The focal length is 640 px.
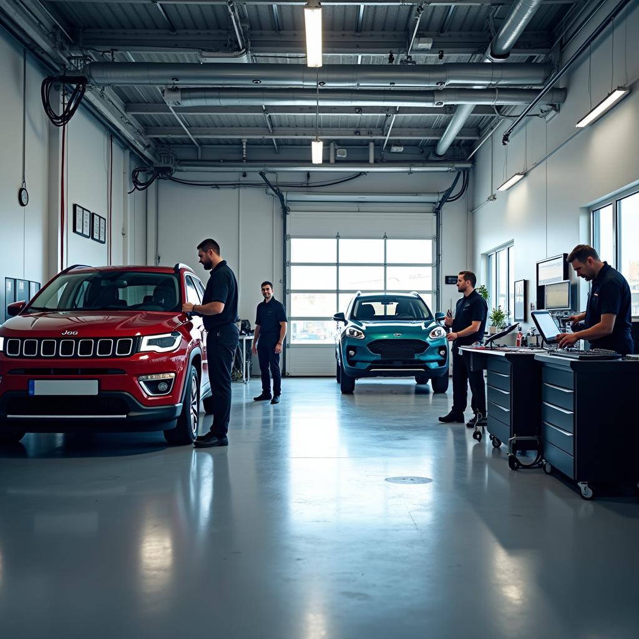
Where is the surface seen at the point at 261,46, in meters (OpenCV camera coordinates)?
(-0.88, -4.11, 9.67)

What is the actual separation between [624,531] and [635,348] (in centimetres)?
255

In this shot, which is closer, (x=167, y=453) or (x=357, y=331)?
(x=167, y=453)

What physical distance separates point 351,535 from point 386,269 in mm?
12980

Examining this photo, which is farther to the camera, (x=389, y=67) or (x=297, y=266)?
(x=297, y=266)

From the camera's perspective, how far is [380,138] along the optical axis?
550 inches

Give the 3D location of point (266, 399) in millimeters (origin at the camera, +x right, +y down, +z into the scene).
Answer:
(-792, 1204, 9648)

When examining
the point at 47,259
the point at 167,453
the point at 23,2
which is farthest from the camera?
the point at 47,259

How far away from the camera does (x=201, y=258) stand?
5770mm

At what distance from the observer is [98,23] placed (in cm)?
929

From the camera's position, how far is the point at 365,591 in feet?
8.19

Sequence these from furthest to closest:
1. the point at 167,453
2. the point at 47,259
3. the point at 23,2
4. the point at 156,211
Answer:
the point at 156,211, the point at 47,259, the point at 23,2, the point at 167,453

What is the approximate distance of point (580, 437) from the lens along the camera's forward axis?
3.93 m

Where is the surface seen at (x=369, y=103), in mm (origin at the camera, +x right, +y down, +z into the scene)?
(783, -3359, 10008)

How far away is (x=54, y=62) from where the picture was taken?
9273mm

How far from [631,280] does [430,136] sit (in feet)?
22.8

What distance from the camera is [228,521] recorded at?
3414 millimetres

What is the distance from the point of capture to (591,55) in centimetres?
859

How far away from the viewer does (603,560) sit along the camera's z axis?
2.84m

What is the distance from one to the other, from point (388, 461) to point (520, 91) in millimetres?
7185

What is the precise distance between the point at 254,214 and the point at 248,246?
31.9 inches

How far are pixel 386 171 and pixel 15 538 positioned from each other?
13.6 m

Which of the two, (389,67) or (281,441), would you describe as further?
(389,67)
